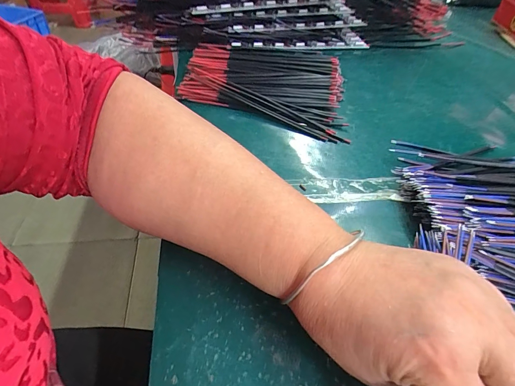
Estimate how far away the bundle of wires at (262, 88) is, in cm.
42.0
